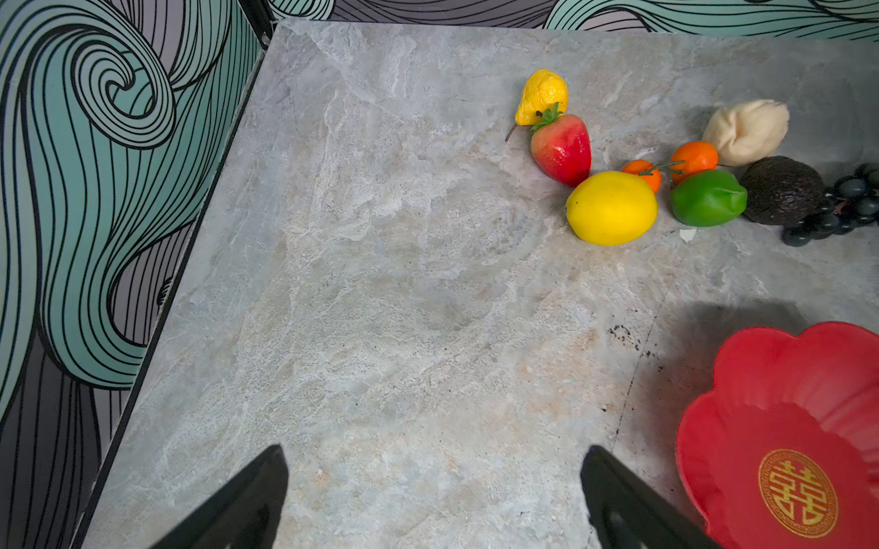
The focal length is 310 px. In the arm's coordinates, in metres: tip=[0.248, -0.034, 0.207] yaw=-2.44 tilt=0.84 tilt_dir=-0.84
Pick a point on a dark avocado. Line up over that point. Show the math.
Dark avocado: at (785, 187)
Going straight down, the gripper lands at: (438, 427)
Offset right in the picture ≈ 0.339 m
Offset up in the picture ≈ 0.198 m
Picture right, in the arm's axes = (cos(yaw), sin(yaw)) = (cos(-2.44), sin(-2.44)) = (-0.764, -0.645)
Picture up, in the arm's axes = (-sin(yaw), cos(yaw)) = (0.645, -0.764)
Move = offset right × picture right + offset up × picture up = 0.339 × (-0.764, -0.645) + 0.198 × (0.645, -0.764) = (-0.131, -0.370) m
New position = tip + move = (0.248, -0.034) + (-0.131, -0.370) = (0.117, -0.404) m
Length of the move = √((-0.131)² + (-0.370)²) = 0.393 m
Lined up before moving (within 0.02 m)? 0.393 ≥ 0.02, so no
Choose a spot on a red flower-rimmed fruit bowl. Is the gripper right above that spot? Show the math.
Red flower-rimmed fruit bowl: at (776, 437)
Going straight down, the gripper lands at: (438, 427)
Offset right in the picture ≈ 0.298 m
Offset up in the picture ≈ -0.010 m
Picture right, in the arm's axes = (cos(yaw), sin(yaw)) = (cos(-2.44), sin(-2.44)) = (-0.764, -0.645)
Picture up, in the arm's axes = (-sin(yaw), cos(yaw)) = (0.645, -0.764)
Move = offset right × picture right + offset up × picture up = 0.298 × (-0.764, -0.645) + (-0.010) × (0.645, -0.764) = (-0.234, -0.185) m
New position = tip + move = (0.248, -0.034) + (-0.234, -0.185) = (0.014, -0.219) m
Length of the move = √((-0.234)² + (-0.185)²) = 0.298 m
Lined up (within 0.02 m)? 0.298 ≥ 0.02, so no
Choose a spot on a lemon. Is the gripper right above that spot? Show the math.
Lemon: at (611, 202)
Going straight down, the gripper lands at: (438, 427)
Offset right in the picture ≈ 0.169 m
Offset up in the picture ≈ 0.184 m
Picture right, in the arm's axes = (cos(yaw), sin(yaw)) = (cos(-2.44), sin(-2.44)) = (-0.764, -0.645)
Picture up, in the arm's axes = (-sin(yaw), cos(yaw)) = (0.645, -0.764)
Move = offset right × picture right + offset up × picture up = 0.169 × (-0.764, -0.645) + 0.184 × (0.645, -0.764) = (-0.010, -0.250) m
New position = tip + move = (0.248, -0.034) + (-0.010, -0.250) = (0.238, -0.284) m
Length of the move = √((-0.010)² + (-0.250)²) = 0.250 m
Lined up (within 0.02 m)? 0.250 ≥ 0.02, so no
